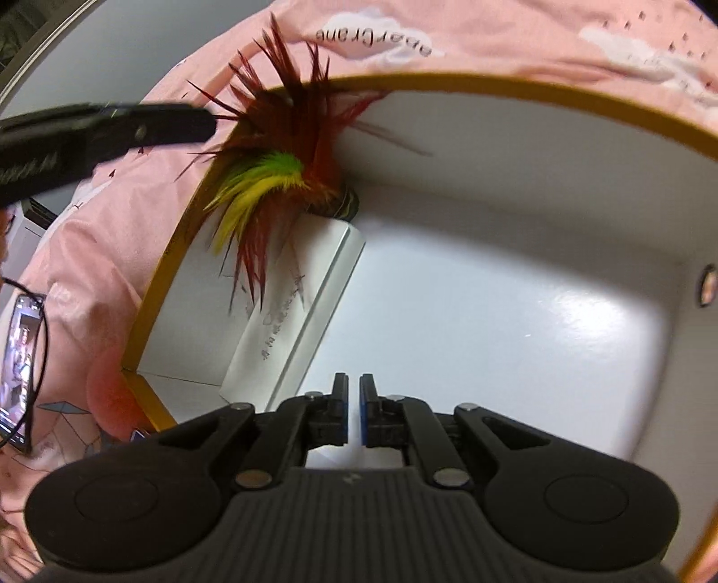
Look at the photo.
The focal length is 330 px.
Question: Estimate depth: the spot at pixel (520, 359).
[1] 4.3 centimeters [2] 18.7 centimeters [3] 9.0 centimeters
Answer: 2

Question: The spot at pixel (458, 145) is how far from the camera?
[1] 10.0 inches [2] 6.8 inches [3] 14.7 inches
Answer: 2

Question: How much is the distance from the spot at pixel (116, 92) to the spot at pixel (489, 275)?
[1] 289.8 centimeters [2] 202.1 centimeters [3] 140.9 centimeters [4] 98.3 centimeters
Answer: 3

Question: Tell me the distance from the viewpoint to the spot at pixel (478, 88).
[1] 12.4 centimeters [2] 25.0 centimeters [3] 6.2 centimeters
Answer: 1

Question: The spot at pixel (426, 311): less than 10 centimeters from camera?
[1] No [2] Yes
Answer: 1

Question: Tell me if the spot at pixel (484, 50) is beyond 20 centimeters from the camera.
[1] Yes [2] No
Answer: 1

